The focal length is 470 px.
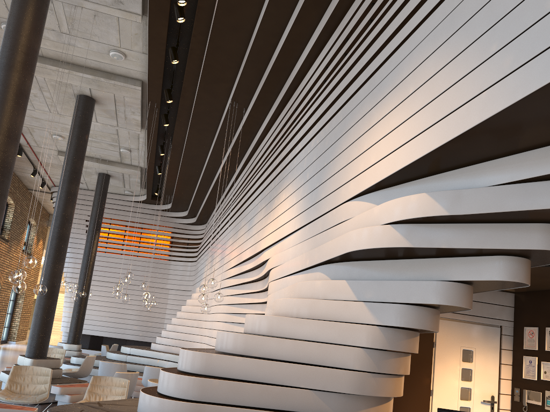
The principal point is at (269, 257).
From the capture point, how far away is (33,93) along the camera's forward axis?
32.3 feet

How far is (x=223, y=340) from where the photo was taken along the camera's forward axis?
401 cm

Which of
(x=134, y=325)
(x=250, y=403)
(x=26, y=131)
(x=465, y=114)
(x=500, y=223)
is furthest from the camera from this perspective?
(x=134, y=325)

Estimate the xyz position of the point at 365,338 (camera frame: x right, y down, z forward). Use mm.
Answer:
(740, 626, 3652)

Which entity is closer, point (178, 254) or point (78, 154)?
point (78, 154)

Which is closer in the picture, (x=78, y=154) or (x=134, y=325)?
(x=78, y=154)

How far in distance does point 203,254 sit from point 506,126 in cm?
1292

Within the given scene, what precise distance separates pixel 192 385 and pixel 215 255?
8678 millimetres

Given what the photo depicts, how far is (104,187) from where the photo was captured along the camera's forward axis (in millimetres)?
14760

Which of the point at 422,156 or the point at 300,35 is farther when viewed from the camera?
the point at 300,35

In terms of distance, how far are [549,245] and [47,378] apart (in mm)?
6750

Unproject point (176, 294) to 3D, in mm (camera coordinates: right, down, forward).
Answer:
(-3389, 1352, 17243)

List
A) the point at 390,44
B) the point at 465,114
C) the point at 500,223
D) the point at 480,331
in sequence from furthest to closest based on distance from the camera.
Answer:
the point at 480,331
the point at 390,44
the point at 500,223
the point at 465,114

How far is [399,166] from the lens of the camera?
3.36 meters

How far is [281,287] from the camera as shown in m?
5.74

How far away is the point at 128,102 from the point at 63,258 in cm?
345

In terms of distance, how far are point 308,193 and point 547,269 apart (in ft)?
8.13

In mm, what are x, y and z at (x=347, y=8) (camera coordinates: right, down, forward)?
(854, -2717, 5165)

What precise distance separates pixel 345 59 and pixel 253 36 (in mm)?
2159

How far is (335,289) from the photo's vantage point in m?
4.00

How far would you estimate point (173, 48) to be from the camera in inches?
296

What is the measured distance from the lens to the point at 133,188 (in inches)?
632

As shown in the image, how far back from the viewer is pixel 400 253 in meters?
3.57
